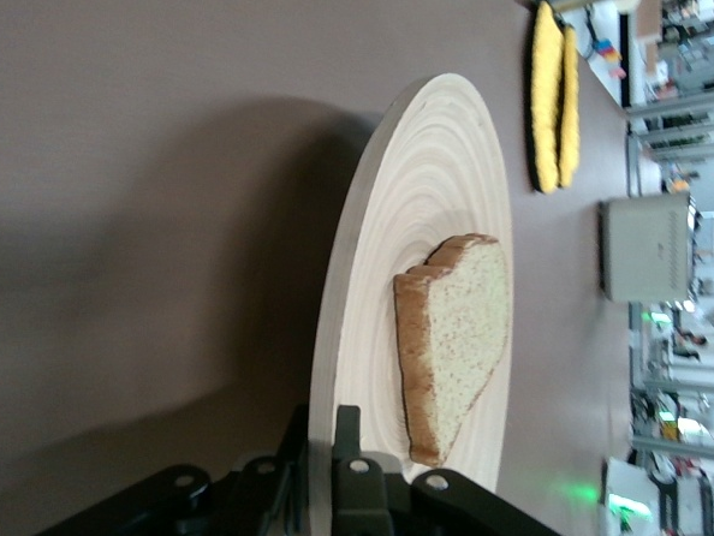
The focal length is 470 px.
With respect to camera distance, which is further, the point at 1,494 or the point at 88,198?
the point at 88,198

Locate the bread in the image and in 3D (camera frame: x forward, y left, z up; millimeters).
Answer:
(459,337), at (257, -57, -38)

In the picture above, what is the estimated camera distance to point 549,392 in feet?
2.155

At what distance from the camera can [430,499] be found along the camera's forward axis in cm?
10.4

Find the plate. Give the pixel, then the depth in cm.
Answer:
(434,161), 24.3 cm

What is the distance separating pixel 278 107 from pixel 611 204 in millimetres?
1074

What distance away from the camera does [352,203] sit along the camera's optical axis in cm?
15.4

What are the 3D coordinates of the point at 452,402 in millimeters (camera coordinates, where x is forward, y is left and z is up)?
(252, -52, -73)

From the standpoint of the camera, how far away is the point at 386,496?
0.104m

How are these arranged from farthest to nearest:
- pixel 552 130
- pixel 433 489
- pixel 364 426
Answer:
pixel 552 130 → pixel 364 426 → pixel 433 489

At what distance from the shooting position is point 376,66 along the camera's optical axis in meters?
0.298

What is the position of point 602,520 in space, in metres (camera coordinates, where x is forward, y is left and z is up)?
(1.036, -0.554, -0.571)

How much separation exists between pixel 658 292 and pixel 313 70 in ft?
3.486

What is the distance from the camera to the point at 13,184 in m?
0.134

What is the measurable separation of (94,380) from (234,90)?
0.130m

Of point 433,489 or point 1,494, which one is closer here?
point 433,489

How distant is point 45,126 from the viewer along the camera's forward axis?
0.141 metres

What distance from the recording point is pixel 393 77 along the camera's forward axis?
12.43 inches

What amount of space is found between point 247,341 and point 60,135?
10.5 cm
